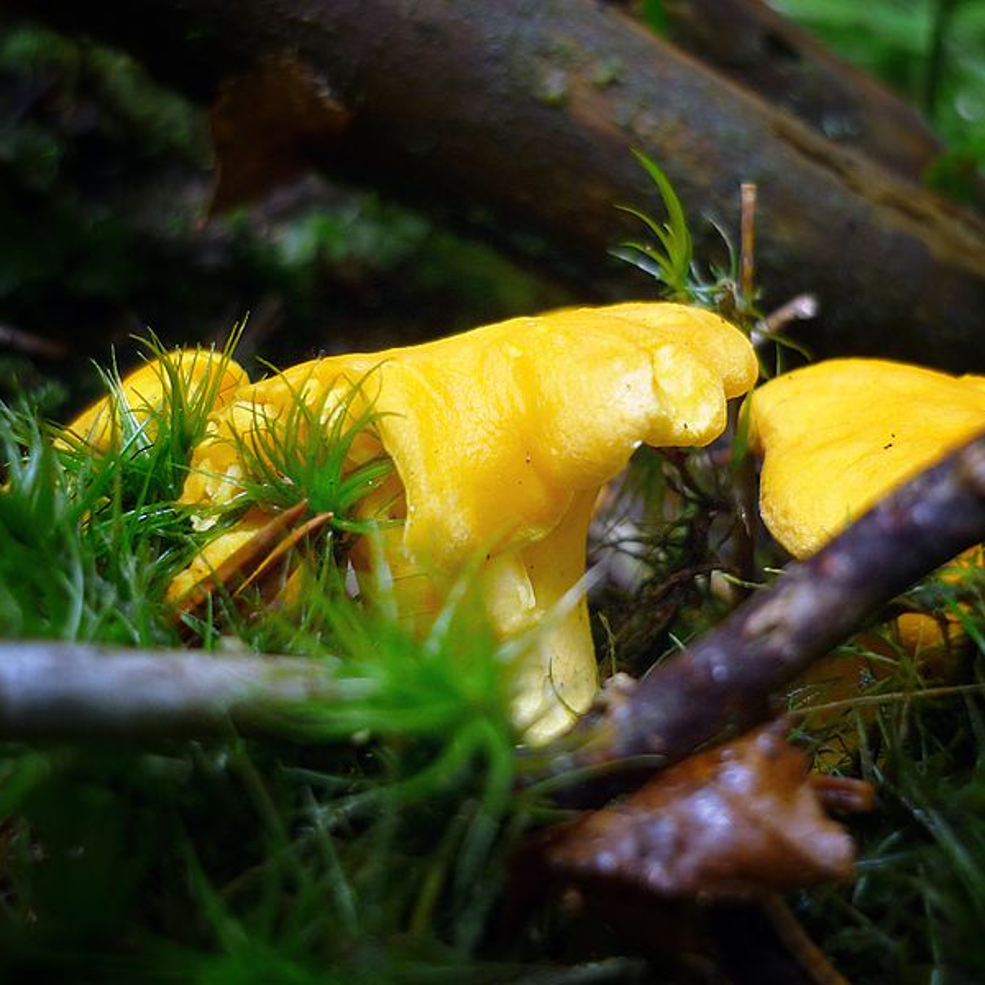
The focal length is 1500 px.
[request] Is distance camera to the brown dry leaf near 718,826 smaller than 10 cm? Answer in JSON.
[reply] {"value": false}
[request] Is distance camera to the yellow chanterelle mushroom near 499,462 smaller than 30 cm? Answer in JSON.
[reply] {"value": true}
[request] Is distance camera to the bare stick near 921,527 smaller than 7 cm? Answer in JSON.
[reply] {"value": false}
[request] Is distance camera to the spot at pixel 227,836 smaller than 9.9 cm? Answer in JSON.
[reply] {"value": false}
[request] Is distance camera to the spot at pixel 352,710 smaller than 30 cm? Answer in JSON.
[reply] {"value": true}
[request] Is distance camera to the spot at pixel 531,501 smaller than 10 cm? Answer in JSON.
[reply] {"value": false}
